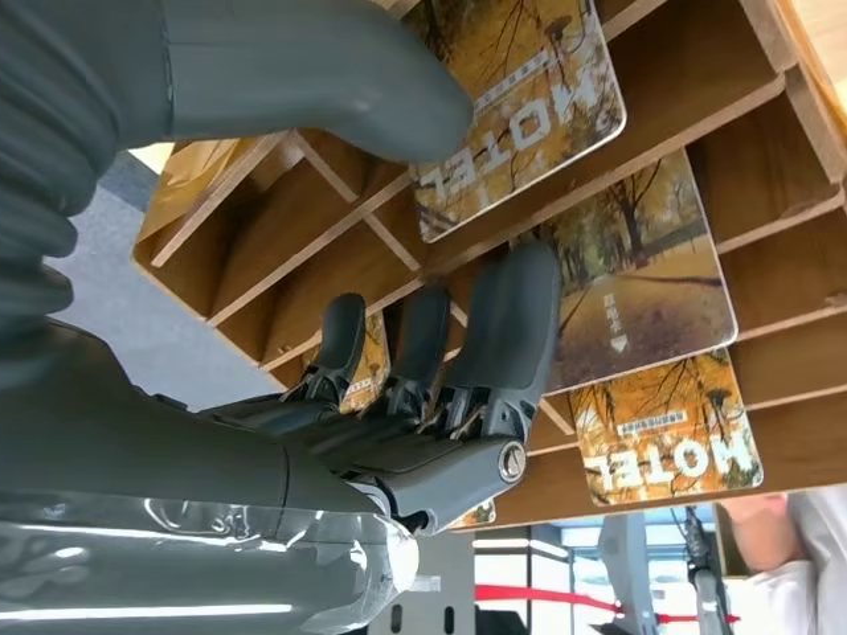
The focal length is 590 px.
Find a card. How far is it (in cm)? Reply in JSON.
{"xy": [662, 426], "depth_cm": 19.3}
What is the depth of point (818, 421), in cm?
18.9
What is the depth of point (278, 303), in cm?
23.5
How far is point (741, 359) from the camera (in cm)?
18.9
